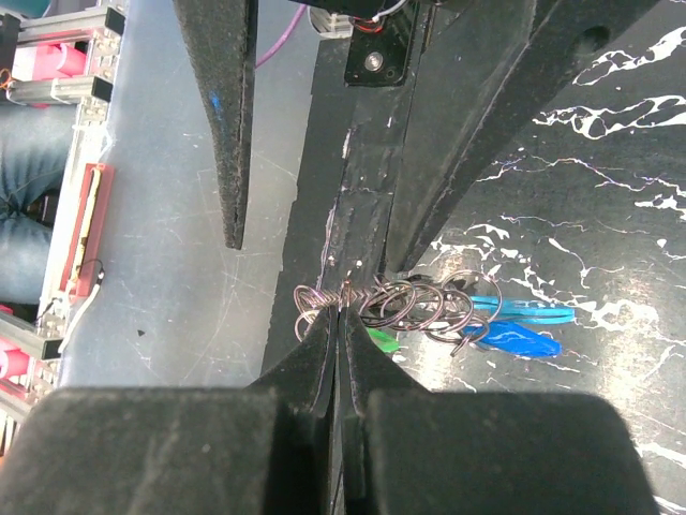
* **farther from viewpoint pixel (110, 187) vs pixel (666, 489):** pixel (110, 187)
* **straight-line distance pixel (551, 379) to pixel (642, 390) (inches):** 2.5
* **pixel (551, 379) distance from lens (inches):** 13.8
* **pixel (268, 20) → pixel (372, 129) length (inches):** 8.6
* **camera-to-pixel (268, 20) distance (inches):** 20.6
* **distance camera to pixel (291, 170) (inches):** 19.2
